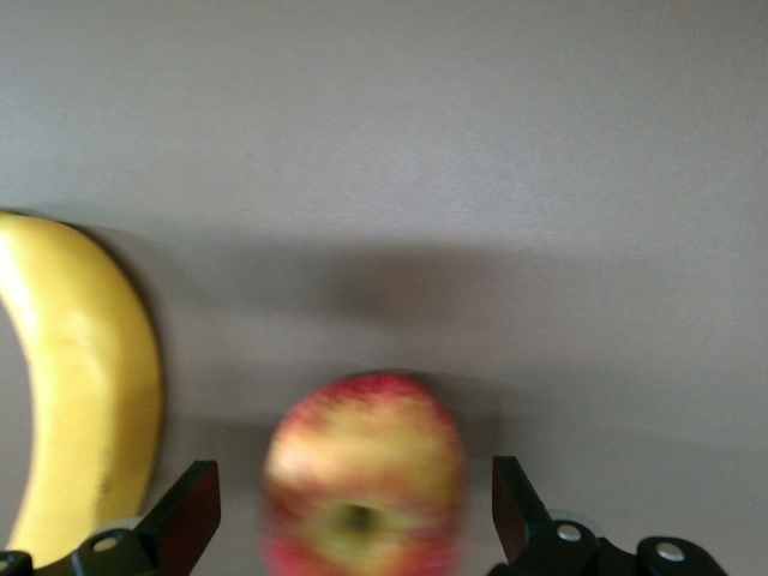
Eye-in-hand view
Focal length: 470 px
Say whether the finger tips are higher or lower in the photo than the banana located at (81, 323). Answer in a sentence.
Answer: The finger tips are lower in the photo.
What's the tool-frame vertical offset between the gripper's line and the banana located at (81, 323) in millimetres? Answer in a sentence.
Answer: The tool-frame vertical offset from the gripper line to the banana located at (81, 323) comes out to 51 millimetres up.
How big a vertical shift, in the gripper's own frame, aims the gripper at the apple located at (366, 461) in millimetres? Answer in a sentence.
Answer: To line the gripper up with the apple located at (366, 461) in its own frame, it must move 13 millimetres up.
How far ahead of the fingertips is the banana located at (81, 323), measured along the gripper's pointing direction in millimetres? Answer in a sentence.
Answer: To be level with the banana located at (81, 323), the gripper must still advance 9 millimetres.
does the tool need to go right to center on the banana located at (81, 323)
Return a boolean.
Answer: False
